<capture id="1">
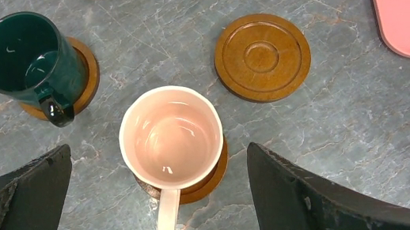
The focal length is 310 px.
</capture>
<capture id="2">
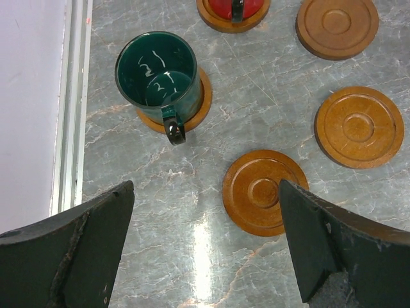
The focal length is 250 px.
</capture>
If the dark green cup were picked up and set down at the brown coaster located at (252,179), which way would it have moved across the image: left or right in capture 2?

right

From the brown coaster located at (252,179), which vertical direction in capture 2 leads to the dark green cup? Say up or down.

up

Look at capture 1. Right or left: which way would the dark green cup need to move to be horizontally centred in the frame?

right

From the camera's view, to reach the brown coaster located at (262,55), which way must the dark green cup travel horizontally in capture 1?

right

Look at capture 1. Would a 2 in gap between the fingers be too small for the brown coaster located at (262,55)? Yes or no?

Yes.

